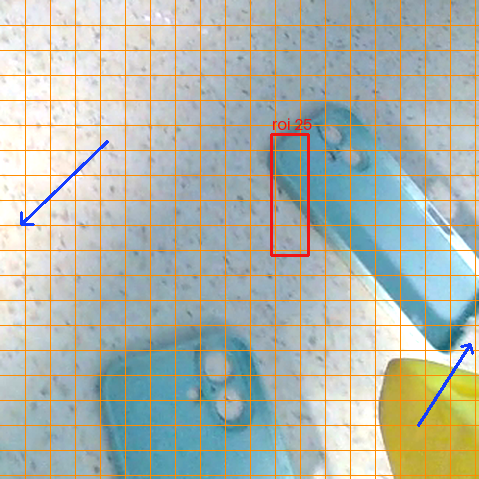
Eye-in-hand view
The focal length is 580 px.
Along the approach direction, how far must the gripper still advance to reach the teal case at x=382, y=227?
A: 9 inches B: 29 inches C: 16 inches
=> A
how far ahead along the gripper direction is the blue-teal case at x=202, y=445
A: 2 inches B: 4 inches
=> B
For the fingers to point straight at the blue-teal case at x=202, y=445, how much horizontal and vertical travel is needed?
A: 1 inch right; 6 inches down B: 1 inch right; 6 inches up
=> A
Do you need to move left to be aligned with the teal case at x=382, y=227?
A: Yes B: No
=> B
